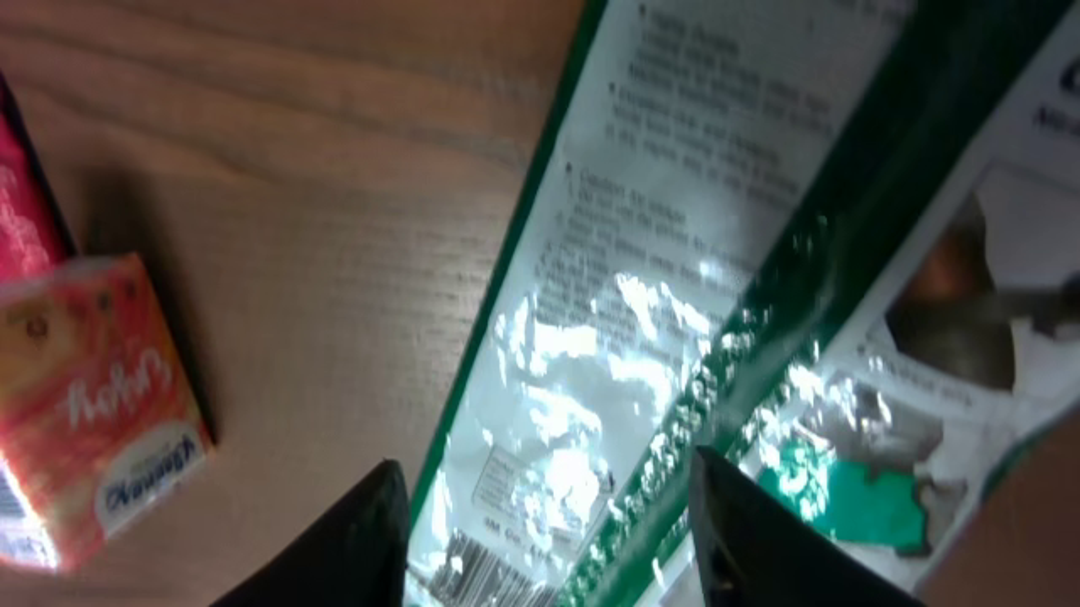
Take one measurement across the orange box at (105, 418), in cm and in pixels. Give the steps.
True span ≈ 8.0 cm
Edge pixels: (105, 258), (105, 540)
Apparent span = 540 - 258 = 282 px
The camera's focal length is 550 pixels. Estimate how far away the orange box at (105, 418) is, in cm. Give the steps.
Depth = focal length × true span / apparent span = 550 × 8.0 / 282 = 15.6 cm
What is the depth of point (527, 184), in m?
0.132
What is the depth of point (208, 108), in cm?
14.1
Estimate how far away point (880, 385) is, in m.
0.113
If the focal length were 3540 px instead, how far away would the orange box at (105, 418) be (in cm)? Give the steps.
Depth = focal length × true span / apparent span = 3540 × 8.0 / 282 = 100.4 cm
